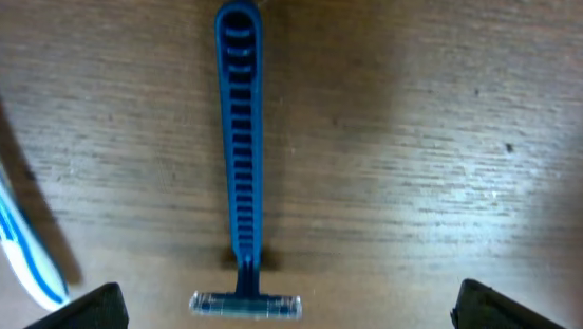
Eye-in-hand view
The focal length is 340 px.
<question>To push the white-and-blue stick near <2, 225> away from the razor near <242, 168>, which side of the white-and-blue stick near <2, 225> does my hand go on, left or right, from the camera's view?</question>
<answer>Right.</answer>
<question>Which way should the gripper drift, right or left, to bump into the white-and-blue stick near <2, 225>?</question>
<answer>Left.</answer>
